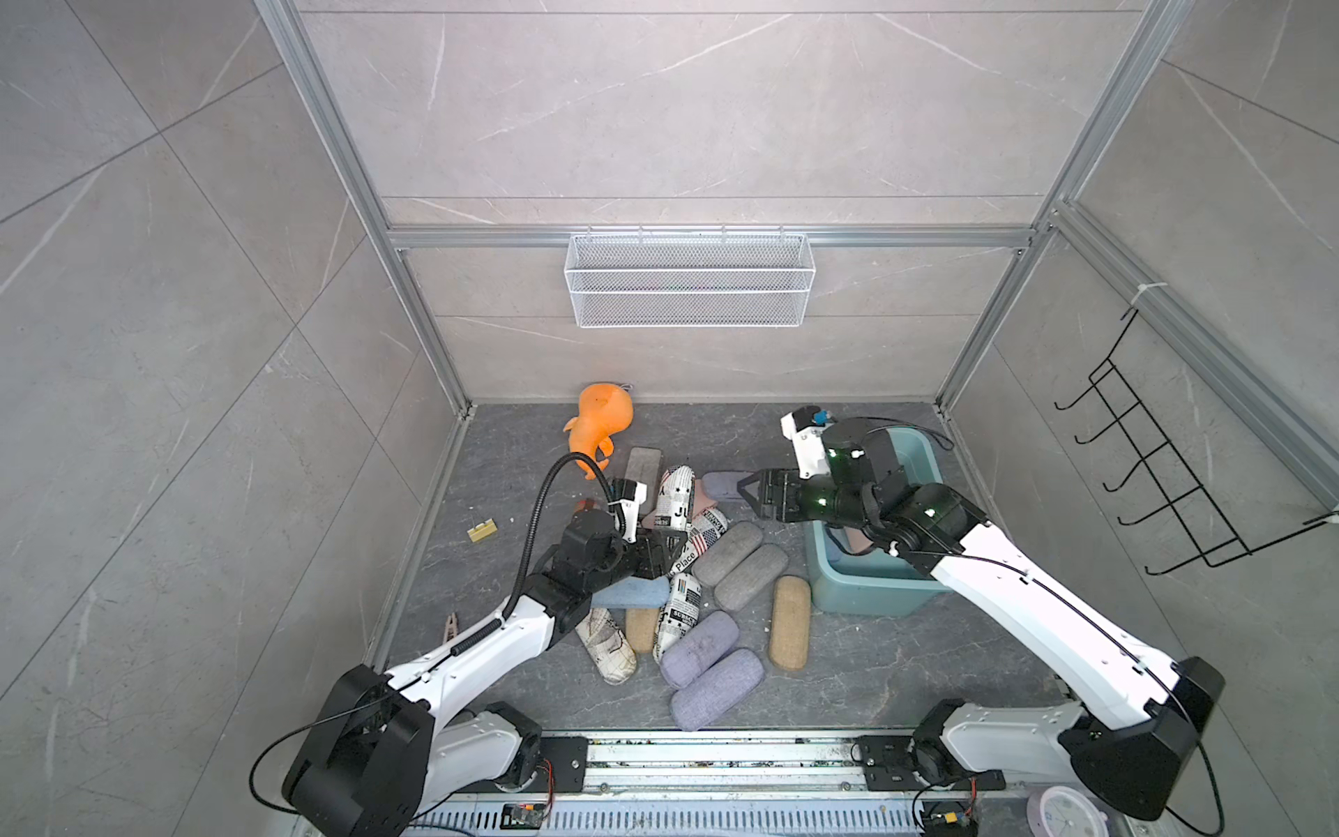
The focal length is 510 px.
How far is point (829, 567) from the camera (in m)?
0.770
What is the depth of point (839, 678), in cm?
83.2
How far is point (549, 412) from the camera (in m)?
1.213
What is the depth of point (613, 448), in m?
1.130
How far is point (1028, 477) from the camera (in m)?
1.002
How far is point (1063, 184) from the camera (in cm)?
86.3
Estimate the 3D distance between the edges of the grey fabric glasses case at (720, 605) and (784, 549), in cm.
16.2
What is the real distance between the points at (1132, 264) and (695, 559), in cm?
81.7
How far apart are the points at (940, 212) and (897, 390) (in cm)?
45.2
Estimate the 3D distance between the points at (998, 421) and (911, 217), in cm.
47.5
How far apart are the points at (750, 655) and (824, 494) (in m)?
0.369
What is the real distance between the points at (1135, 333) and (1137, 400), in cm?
10.9
